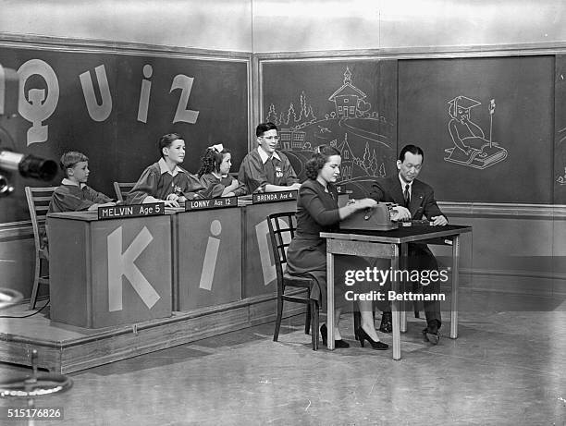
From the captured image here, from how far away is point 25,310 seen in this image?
646 cm

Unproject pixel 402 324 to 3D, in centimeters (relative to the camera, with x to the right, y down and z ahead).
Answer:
(83, 77, 660)

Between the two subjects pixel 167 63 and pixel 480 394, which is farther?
pixel 167 63

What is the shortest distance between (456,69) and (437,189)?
3.44 feet

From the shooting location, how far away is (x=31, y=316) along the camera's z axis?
6203 millimetres

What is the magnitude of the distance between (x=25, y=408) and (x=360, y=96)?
5123 mm

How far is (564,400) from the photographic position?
497cm

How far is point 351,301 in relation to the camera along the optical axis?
605 centimetres

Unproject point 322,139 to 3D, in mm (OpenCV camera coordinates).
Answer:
(341, -634, 8297)

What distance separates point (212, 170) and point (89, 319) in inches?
78.8

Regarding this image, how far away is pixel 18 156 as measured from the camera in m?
2.10

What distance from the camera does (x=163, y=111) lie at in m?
7.20

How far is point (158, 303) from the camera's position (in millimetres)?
6168

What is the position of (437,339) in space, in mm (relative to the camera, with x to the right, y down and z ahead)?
(1013, 829, 6254)

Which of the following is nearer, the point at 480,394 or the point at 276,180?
the point at 480,394

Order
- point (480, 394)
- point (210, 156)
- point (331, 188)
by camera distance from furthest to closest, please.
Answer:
point (210, 156) → point (331, 188) → point (480, 394)

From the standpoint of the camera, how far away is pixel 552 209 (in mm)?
7926

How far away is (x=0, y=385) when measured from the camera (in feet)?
7.32

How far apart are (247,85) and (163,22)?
1.37 meters

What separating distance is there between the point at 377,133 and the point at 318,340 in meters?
2.60

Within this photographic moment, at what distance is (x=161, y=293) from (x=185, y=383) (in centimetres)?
100

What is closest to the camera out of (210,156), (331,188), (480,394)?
(480,394)
